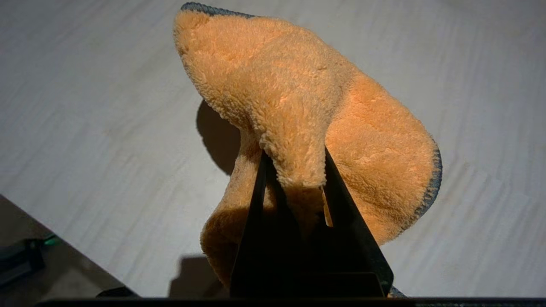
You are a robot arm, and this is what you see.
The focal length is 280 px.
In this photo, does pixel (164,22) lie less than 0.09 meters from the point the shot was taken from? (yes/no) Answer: No
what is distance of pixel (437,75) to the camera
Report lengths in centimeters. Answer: Approximately 22.5 centimeters
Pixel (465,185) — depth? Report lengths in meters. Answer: Approximately 0.198 meters
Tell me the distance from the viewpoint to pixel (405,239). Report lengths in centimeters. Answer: Approximately 18.5 centimeters
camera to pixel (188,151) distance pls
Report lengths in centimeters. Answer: Approximately 19.4 centimeters
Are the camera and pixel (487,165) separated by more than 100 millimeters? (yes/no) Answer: Yes
